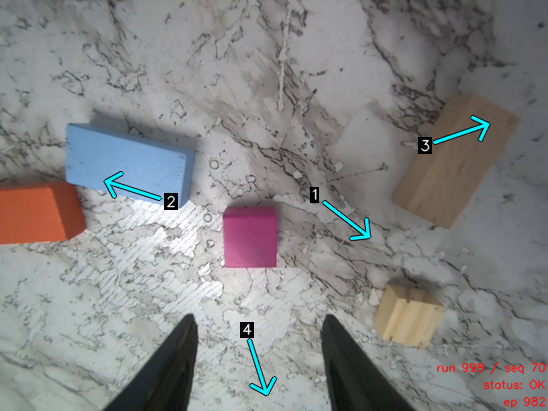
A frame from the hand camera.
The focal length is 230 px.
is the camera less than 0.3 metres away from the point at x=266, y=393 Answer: yes
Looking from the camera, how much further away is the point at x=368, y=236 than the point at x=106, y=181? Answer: By about 0.032 metres.
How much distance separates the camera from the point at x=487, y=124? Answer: That's 0.116 metres.
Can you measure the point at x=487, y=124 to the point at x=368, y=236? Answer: Just about 0.077 metres.
